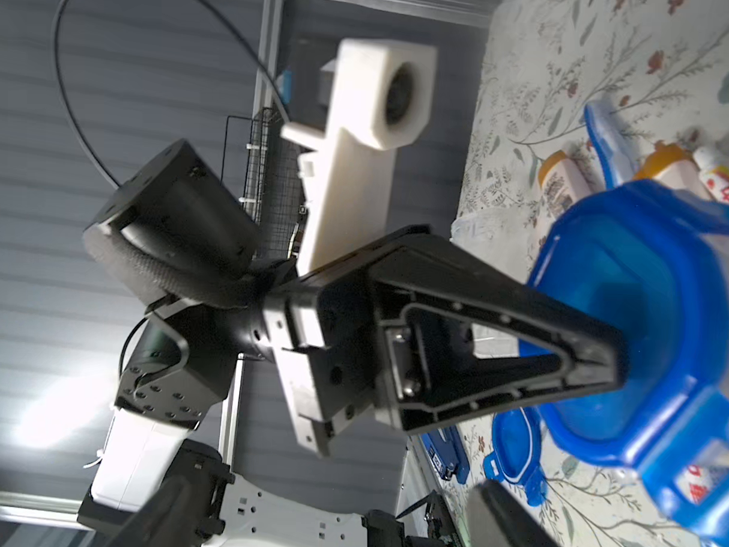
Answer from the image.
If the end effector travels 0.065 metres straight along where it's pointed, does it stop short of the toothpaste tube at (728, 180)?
Yes
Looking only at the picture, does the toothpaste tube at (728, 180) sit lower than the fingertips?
No.
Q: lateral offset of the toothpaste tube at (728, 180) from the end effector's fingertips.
Approximately 218 millimetres to the right.
